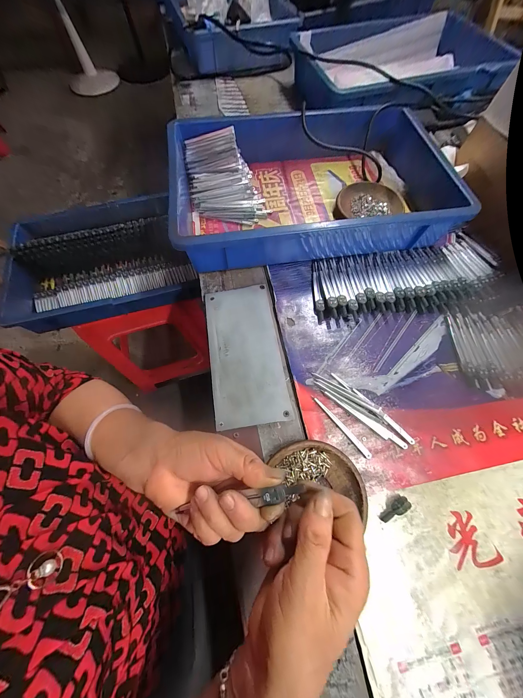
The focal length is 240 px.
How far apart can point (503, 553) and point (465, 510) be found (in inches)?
1.87

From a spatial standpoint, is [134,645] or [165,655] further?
[165,655]

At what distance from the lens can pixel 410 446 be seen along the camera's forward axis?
0.288 metres

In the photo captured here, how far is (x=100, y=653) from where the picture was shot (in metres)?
0.175

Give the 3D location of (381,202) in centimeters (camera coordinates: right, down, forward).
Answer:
(21.4, -26.0, 42.4)

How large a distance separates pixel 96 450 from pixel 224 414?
0.133 metres

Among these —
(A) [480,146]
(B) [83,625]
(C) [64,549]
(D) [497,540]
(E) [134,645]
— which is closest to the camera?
(B) [83,625]

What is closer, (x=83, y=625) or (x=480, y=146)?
(x=83, y=625)

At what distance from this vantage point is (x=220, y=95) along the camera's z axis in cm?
60.6

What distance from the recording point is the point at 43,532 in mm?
184

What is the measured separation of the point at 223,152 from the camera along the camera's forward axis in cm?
41.0

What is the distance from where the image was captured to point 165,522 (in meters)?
0.289

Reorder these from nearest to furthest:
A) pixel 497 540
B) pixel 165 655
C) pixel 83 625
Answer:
pixel 83 625 → pixel 497 540 → pixel 165 655

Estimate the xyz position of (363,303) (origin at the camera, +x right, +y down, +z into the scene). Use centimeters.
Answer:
(14.5, -6.6, 34.1)

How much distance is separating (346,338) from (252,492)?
23.7 cm

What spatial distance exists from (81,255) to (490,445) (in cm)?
81.0

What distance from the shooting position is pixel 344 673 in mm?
215

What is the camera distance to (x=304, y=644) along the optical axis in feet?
0.450

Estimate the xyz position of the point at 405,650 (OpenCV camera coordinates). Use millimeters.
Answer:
(132, 277, 219)

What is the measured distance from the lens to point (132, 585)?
21.9 cm

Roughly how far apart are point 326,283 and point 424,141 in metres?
0.314

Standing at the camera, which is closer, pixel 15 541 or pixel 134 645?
pixel 15 541

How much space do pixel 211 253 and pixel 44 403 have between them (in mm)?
264
